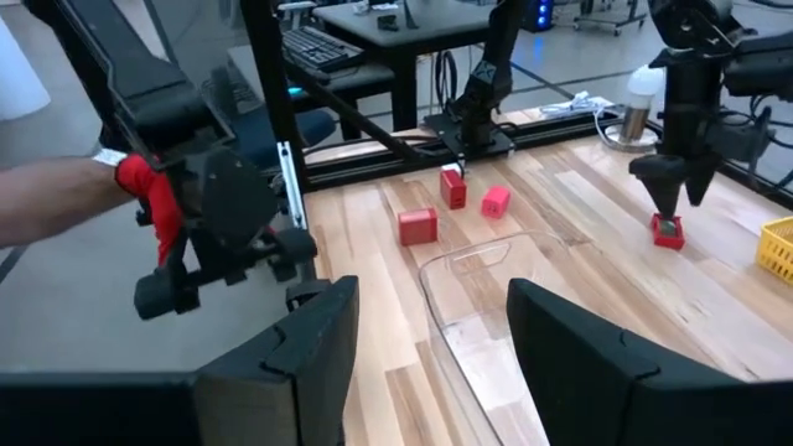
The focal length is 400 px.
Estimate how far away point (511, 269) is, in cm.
56.4
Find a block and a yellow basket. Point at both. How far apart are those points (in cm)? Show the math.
Block: pixel (416, 221), depth ~ 59.6 cm
Yellow basket: pixel (775, 249), depth ~ 50.6 cm
Offset in the image plane ~ 45.3 cm
Depth offset = 59.6 - 50.6 = 9.0 cm
Distance = sqrt(offset in the image plane**2 + depth offset**2) = sqrt(45.3**2 + 9.0**2) = 46.2 cm
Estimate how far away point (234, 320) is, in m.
1.68
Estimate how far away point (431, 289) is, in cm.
54.3
